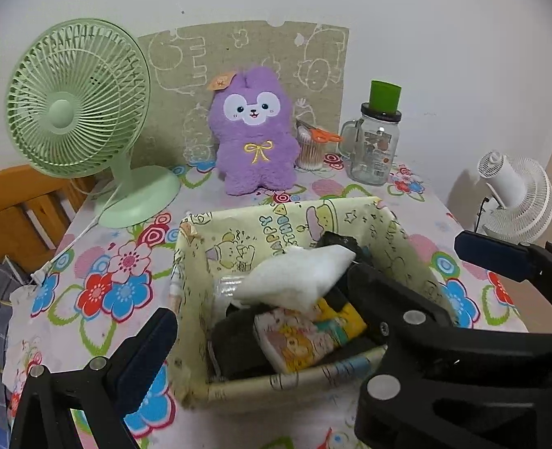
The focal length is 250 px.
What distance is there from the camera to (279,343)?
6.22 inches

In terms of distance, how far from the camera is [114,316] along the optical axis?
9.40 inches

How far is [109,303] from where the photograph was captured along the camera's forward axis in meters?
0.25

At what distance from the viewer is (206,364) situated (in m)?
0.16

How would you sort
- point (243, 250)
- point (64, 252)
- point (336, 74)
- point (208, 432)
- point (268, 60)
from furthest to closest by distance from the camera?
point (336, 74) > point (268, 60) > point (64, 252) > point (243, 250) > point (208, 432)

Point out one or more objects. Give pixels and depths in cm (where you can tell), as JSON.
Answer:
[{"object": "white padded cloth", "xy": [297, 275], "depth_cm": 17.5}, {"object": "yellow printed pouch", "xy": [310, 337], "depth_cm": 16.1}, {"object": "purple plush bunny", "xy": [254, 132], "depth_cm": 37.1}, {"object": "green desk fan", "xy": [76, 103]}, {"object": "cream cartoon-print fabric basket", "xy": [194, 239], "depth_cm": 21.8}]

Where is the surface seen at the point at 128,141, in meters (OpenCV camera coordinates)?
(-0.193, -0.111, 0.277)

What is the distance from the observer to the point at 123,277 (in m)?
0.28

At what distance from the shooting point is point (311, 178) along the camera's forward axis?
453 mm

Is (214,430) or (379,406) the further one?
(214,430)

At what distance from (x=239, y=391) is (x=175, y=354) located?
4.4 cm

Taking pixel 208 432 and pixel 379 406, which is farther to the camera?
pixel 208 432

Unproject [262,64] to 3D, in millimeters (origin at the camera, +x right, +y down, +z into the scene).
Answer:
(-26, -298, 399)

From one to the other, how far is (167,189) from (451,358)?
441 mm

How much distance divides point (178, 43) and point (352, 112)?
0.38 metres

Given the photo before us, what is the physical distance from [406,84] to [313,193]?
35.2 cm

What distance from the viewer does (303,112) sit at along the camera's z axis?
1.559 ft

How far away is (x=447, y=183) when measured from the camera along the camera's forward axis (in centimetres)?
65.0
